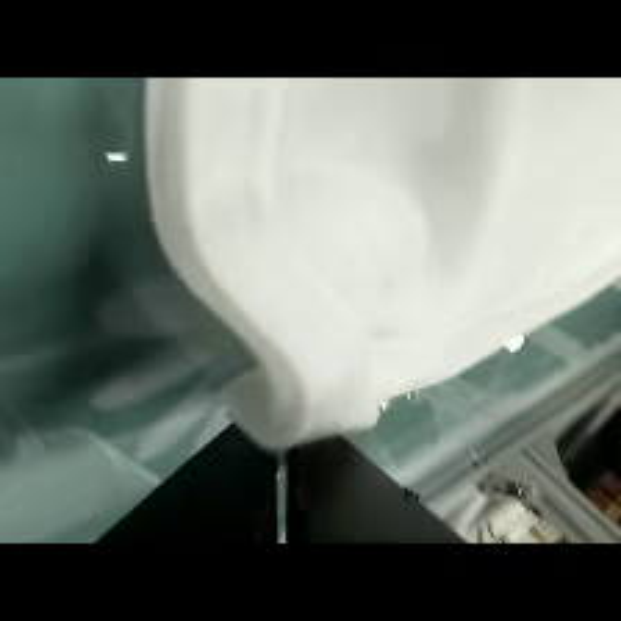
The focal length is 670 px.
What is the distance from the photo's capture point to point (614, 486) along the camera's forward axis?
0.627 metres

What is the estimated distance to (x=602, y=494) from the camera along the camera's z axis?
623 millimetres

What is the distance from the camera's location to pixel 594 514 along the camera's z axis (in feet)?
1.345
